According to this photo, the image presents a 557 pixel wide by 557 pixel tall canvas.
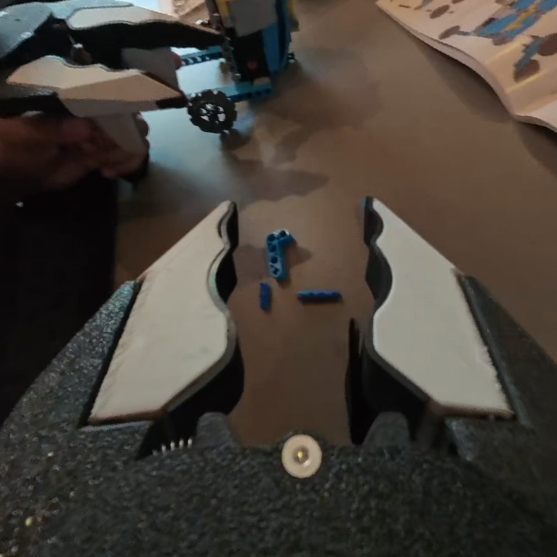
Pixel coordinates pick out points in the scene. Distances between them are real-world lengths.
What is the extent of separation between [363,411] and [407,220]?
10.4 cm

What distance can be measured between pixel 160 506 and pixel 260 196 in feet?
0.704

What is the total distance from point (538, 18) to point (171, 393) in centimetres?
27.5

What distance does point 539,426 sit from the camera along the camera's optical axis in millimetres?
59

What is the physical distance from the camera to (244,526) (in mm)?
49

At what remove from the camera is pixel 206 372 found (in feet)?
0.237

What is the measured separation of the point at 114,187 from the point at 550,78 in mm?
345

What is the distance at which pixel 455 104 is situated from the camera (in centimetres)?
20.3

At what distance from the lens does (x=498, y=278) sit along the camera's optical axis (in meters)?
0.160

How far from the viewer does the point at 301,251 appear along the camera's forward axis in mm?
214

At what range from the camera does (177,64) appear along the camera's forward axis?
0.227m

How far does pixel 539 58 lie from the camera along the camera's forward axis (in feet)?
0.567

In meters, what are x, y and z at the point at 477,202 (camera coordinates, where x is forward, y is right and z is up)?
(0.176, 0.110, 0.043)

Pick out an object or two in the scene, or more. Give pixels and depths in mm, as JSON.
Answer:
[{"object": "L-shaped beam", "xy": [277, 254], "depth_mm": 213}, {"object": "short pin", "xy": [264, 295], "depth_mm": 208}, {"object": "longer pin", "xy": [318, 295], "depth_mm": 193}, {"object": "grey table", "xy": [450, 204], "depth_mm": 182}]

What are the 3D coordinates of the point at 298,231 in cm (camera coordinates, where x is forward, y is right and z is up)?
(22.0, 1.4, 3.3)
